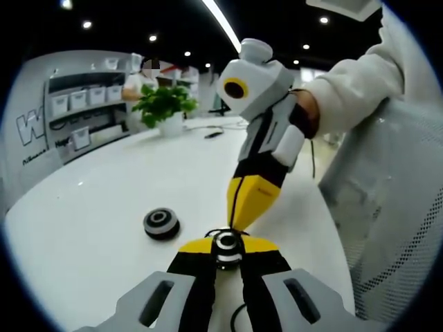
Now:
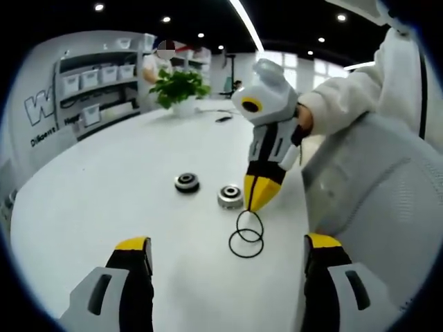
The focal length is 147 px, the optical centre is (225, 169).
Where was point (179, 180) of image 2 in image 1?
[149, 222]
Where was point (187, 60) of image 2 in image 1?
[175, 80]
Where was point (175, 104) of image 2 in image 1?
[160, 122]
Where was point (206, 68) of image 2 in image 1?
[195, 88]
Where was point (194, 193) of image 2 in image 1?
[170, 239]
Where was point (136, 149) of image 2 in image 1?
[112, 175]
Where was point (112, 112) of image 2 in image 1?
[102, 135]
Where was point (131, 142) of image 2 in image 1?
[109, 167]
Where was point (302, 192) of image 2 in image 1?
[329, 217]
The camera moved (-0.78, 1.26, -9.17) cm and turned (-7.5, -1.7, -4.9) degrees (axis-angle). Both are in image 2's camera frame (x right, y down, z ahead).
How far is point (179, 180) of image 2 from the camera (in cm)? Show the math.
Same point in image 1: (149, 222)
Lens distortion: too large to triangulate
Estimated depth ≈ 24.4 cm
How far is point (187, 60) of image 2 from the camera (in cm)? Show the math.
Same point in image 1: (175, 80)
Lens distortion: too large to triangulate
Estimated depth ≈ 272.9 cm
